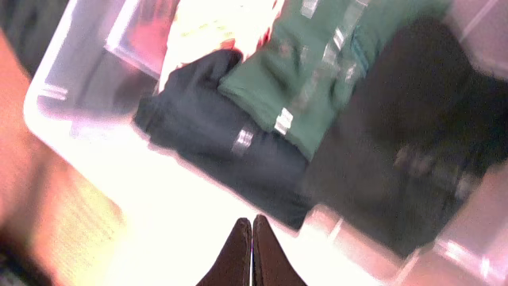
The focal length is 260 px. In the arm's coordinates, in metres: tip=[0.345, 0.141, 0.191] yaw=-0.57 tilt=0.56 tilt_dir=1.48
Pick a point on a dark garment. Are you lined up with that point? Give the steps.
Dark garment: at (427, 106)
Spot straight below the gripper: (298, 188)
Offset right in the image: about 0.100 m
Offset up in the image: about 0.068 m
Image right, in the arm's axes = (cos(yaw), sin(yaw)) = (cos(-0.57), sin(-0.57)) = (0.842, -0.540)
Image up, in the arm's axes = (-sin(yaw), cos(yaw)) = (0.540, 0.842)
Move = offset right * image right + offset up * image up = 0.100 * (0.842, -0.540) + 0.068 * (0.540, 0.842) = (0.121, 0.003) m
Goal = tip + move = (0.345, 0.141) + (0.121, 0.003) = (0.466, 0.144) m
Distance to move = sqrt(0.121^2 + 0.003^2) = 0.121 m
Lined up (within 0.02 m)? 0.121 >= 0.02, so no
